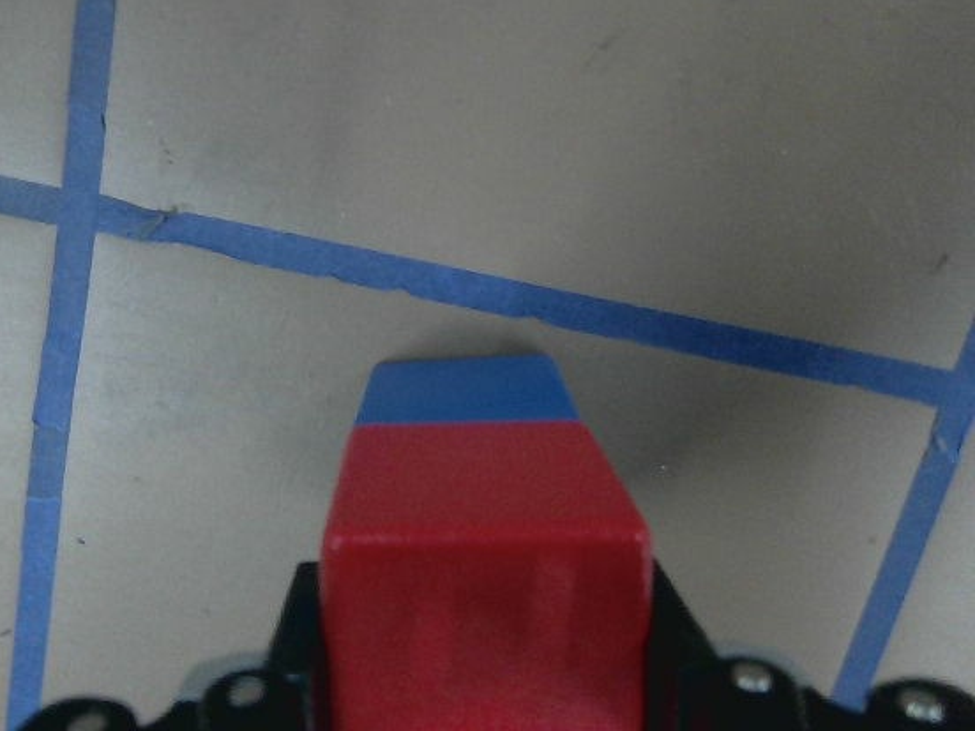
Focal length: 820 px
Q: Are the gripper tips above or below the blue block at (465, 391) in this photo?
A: In the photo, the gripper tips are below the blue block at (465, 391).
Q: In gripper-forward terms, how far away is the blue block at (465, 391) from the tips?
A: 3.0cm along the approach axis.
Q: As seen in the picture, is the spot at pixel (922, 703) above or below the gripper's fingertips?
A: The spot at pixel (922, 703) appears below the gripper's fingertips in the picture.
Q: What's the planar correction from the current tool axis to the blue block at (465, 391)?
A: Move 0.0cm to the left and 3.7cm up to align with the blue block at (465, 391).
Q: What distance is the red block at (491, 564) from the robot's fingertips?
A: approx 4.5cm
